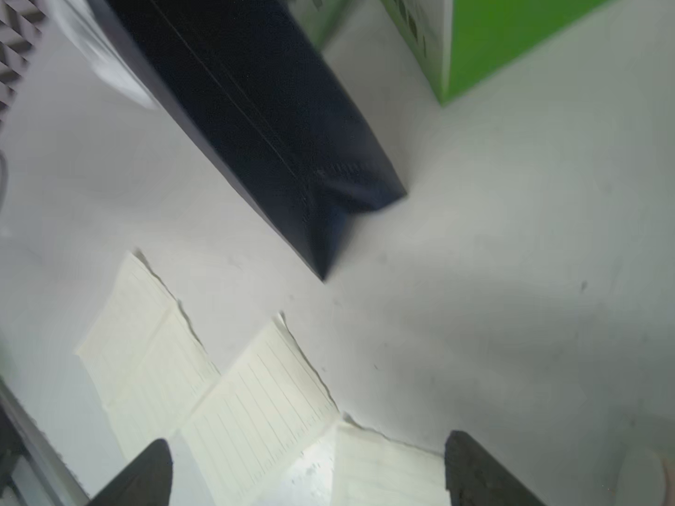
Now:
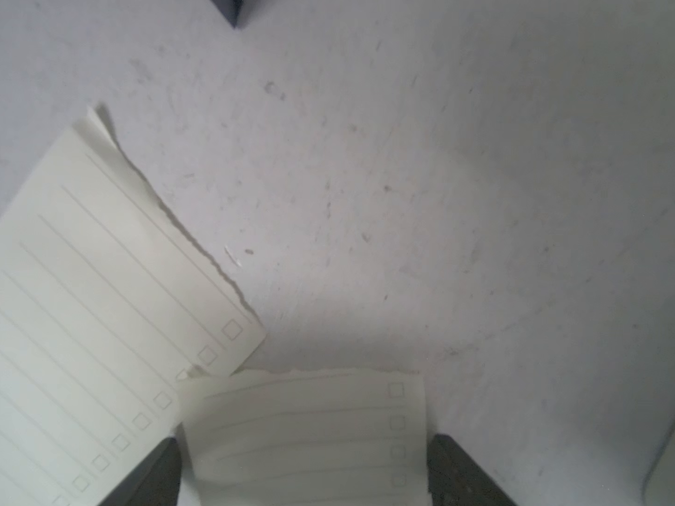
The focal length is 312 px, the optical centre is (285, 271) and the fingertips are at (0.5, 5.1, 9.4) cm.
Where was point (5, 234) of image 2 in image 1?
[244, 359]
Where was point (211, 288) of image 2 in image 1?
[316, 389]
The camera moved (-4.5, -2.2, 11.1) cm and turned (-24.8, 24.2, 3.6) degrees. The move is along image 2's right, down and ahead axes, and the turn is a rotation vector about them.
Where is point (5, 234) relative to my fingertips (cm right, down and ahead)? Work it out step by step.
Same point in image 1: (244, 359)
Lens distortion: small
Without the rotation = (244, 359) rotated by (24.8, -24.2, -3.6) degrees = (96, 229)
Disparity in x = 96 - 5 = 91 px
Pixels from centre = 96 - 285 = -189 px
Depth = (focal length * move right - pixels from centre * move ahead) / disparity = (312 * (-4.5) - (-189) * 11.1) / 91 = (-1404 - (-2097.9)) / 91 = 693.9 / 91 = 7.6 cm
Right of the camera = (x - centre x) * depth / focal length = (5 - 285) * 7.6 / 312 = -6.8 cm
Down from the camera = (y - centre y) * depth / focal length = (234 - 271) * 7.6 / 312 = -0.9 cm
From the fingertips = (right, down, depth) - fingertips = (-6.8, -0.9, 7.6) - (0.5, 5.1, 9.4) = (-7.3, -6.0, -1.8) cm
Would closing now pinch that exact spot? no
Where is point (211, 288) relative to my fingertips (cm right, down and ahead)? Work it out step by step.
Same point in image 1: (316, 389)
Lens distortion: small, but non-square pixels can throw off triangulation
Estimated depth ~ 8.4 cm
Right of the camera = (x - centre x) * depth / focal length = (211 - 285) * 8.4 / 312 = -2.0 cm
Down from the camera = (y - centre y) * depth / focal length = (288 - 271) * 8.4 / 312 = 0.5 cm
From the fingertips = (right, down, depth) - fingertips = (-2.0, 0.5, 8.4) - (0.5, 5.1, 9.4) = (-2.5, -4.6, -1.0) cm
Would closing now pinch that exact spot? no
